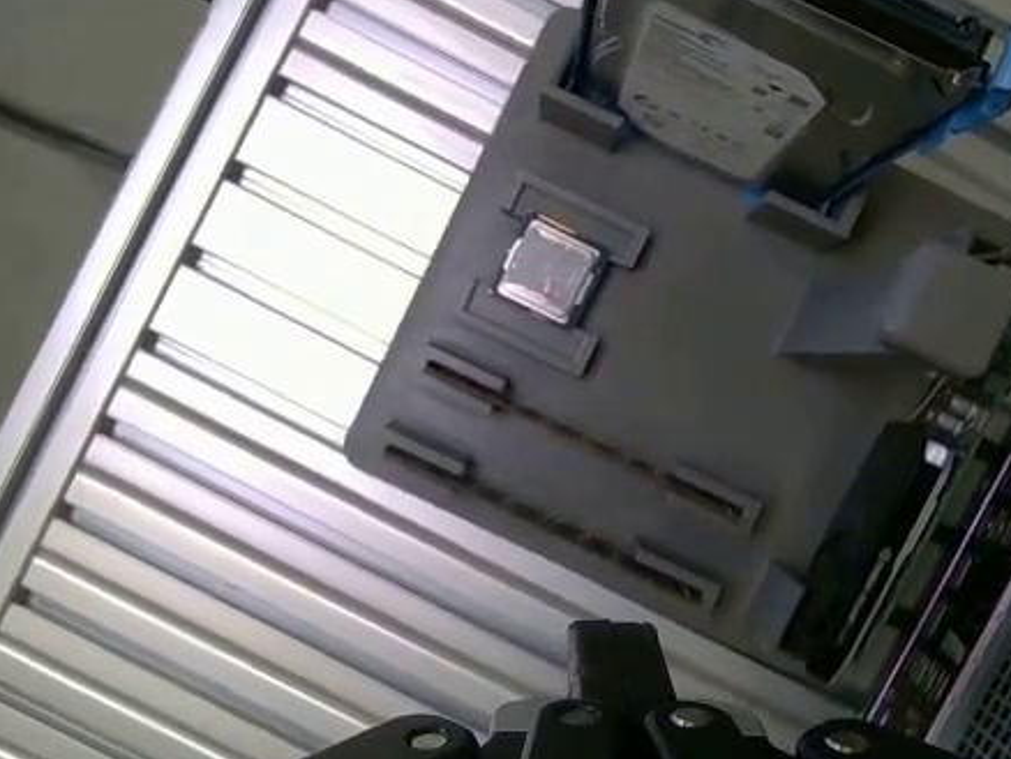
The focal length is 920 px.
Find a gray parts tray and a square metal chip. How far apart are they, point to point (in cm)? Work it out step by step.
Gray parts tray: at (642, 439), depth ~ 37.0 cm
Square metal chip: at (550, 268), depth ~ 35.8 cm
Difference in the image plane ~ 7.7 cm
Depth difference = 37.0 - 35.8 = 1.2 cm
Total distance = sqrt(difference in the image plane**2 + depth difference**2) = sqrt(7.7**2 + 1.2**2) = 7.8 cm
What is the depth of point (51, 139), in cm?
117.8
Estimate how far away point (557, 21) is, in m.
0.371
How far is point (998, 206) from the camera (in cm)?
37.8
